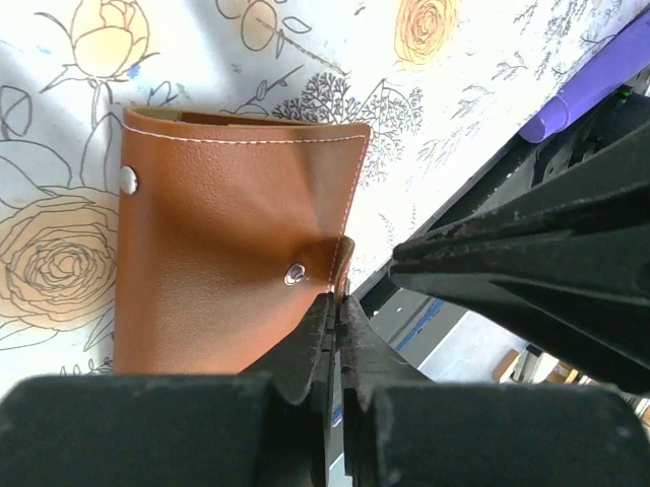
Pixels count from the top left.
pixel (379, 25) distance from lens (centimeters) ... 14.9
pixel (379, 25) ↔ pixel (610, 184) distance (centimeters) ... 9.6
farther target (pixel (632, 56), pixel (503, 141)) ... pixel (632, 56)
